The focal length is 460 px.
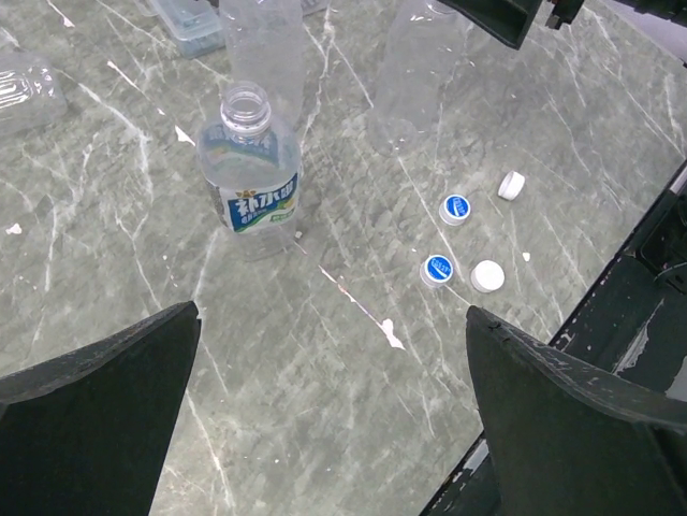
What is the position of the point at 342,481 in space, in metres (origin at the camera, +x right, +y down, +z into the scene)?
(0.000, 0.188, 0.389)

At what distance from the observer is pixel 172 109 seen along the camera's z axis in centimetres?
49.6

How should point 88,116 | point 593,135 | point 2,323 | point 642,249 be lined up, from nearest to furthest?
point 2,323
point 88,116
point 642,249
point 593,135

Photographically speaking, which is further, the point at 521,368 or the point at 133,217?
the point at 133,217

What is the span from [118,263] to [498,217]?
39.0 cm

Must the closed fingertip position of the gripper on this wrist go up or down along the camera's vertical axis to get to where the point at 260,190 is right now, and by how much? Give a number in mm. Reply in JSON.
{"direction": "up", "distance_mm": 66}

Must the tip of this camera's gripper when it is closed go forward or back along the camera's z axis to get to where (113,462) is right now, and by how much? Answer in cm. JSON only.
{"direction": "back", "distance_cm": 5.3}

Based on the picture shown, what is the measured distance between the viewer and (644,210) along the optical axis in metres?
0.544

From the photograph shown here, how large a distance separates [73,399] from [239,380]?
336 mm

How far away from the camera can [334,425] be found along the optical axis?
15.91 inches

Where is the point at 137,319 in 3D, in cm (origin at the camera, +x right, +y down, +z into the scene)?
(-18.2, 5.5, 41.2)

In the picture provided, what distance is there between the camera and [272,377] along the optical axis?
0.411 meters

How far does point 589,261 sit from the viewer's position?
1.657 ft

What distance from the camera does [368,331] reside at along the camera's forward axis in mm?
439

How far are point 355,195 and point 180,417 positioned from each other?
0.270 metres

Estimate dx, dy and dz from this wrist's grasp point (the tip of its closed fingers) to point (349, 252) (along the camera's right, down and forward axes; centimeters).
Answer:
(1.0, -2.4, 31.7)

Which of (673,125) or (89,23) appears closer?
(89,23)

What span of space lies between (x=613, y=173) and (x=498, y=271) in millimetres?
227

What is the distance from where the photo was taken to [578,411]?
0.252ft

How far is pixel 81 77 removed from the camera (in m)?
0.494

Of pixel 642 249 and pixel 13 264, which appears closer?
pixel 13 264

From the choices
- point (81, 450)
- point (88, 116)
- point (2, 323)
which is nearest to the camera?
point (81, 450)

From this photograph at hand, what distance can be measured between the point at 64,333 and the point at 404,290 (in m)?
0.308

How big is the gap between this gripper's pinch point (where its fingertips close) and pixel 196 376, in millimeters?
293

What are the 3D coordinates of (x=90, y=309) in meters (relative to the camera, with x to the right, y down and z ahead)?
(-0.223, 0.045, 0.409)

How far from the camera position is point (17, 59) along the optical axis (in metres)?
0.458

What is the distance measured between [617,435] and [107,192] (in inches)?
18.82
